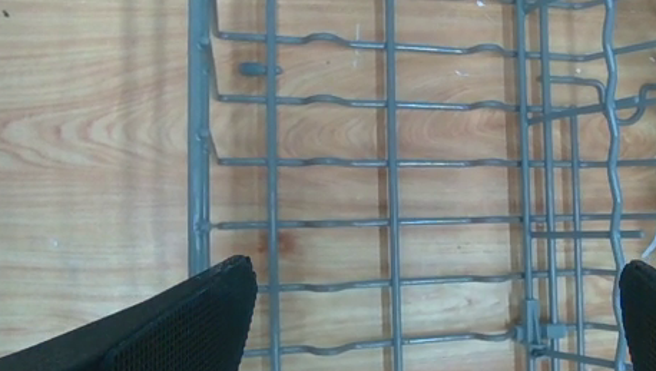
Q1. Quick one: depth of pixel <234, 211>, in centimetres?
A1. 30.0 centimetres

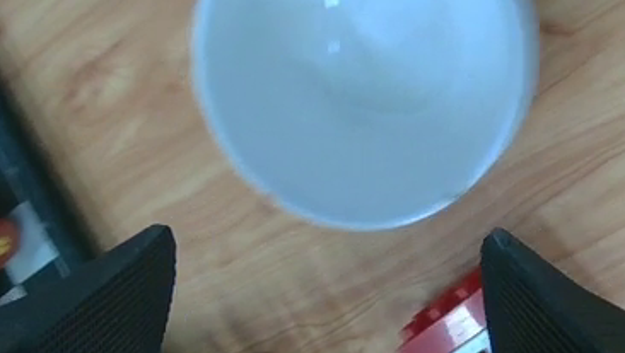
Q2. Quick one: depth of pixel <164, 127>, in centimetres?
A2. 39.0 centimetres

